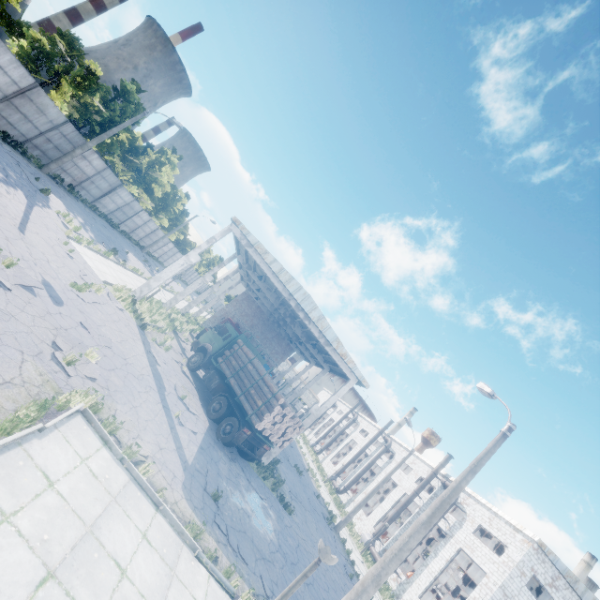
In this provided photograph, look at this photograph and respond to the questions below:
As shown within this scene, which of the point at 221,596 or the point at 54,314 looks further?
the point at 54,314

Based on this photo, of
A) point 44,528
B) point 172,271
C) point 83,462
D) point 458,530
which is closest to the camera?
point 44,528

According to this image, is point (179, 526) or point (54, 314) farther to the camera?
point (54, 314)

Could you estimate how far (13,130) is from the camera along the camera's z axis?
19.1m

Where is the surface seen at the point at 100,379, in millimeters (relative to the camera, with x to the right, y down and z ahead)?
(-6018, 2393, 9062)

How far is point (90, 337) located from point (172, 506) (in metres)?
6.18

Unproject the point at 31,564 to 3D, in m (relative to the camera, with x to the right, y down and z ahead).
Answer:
(-3.72, 3.67, 4.15)

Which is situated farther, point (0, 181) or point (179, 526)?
point (0, 181)

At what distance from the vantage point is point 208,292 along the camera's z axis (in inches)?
1253

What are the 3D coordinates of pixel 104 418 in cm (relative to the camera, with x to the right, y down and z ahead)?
(-513, 311, 788)

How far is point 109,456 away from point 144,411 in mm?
3128

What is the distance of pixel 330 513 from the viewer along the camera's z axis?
2616cm

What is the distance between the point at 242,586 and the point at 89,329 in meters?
9.24

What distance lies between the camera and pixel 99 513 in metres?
5.71

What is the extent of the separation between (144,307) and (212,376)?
6.16 metres

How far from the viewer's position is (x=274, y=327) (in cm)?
4025

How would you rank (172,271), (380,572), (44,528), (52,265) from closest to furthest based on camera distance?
1. (44,528)
2. (380,572)
3. (52,265)
4. (172,271)

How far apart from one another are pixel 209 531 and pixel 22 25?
3098 centimetres

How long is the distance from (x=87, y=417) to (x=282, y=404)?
29.1 ft

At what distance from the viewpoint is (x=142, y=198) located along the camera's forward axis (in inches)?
1651

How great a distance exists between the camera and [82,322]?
1045cm

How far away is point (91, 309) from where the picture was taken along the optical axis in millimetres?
12078

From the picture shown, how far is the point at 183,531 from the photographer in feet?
23.9
